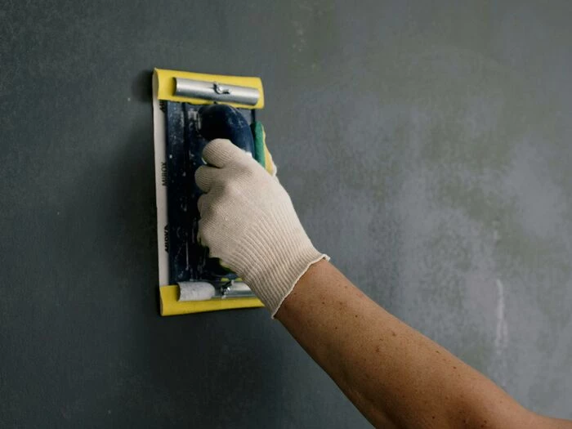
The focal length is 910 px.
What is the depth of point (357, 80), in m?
0.994
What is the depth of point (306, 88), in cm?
96.5
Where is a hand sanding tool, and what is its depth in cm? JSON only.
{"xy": [177, 186], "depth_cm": 88.5}
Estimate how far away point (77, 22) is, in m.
0.853
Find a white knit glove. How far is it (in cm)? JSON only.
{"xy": [251, 224], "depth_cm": 81.5}
